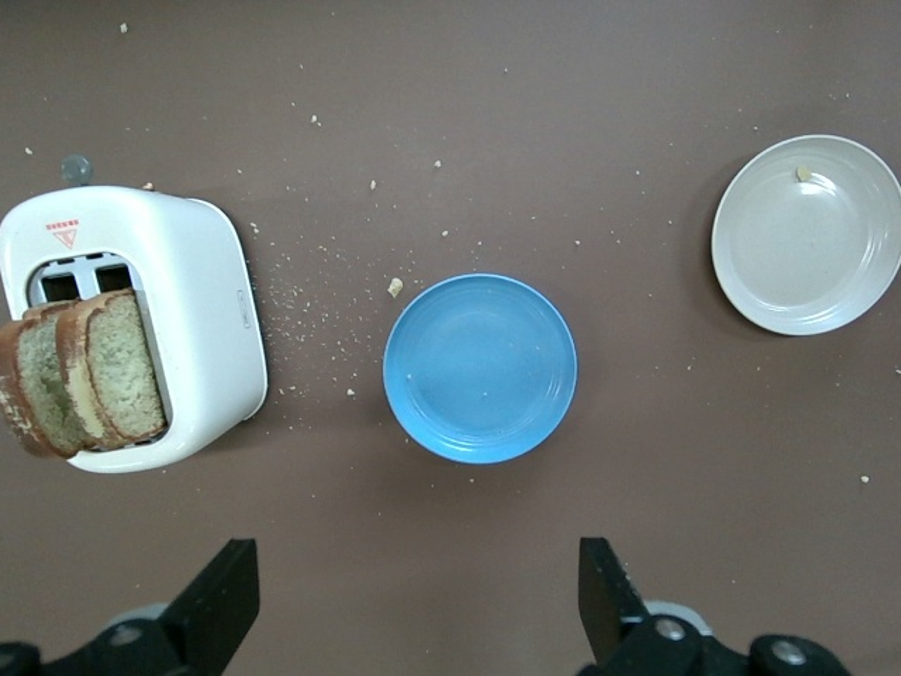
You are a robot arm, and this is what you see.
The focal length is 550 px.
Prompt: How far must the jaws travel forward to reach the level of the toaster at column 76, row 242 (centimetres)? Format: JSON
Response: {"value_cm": 24.5}

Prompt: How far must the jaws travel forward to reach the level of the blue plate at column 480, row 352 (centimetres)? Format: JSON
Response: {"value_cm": 41.4}

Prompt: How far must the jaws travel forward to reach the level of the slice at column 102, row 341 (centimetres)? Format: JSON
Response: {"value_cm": 20.4}

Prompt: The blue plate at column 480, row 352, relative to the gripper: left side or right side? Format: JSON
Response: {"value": "right"}

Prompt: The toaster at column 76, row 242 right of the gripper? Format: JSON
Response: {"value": false}

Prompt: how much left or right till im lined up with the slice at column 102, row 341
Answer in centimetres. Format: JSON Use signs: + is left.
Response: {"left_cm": 22.8}

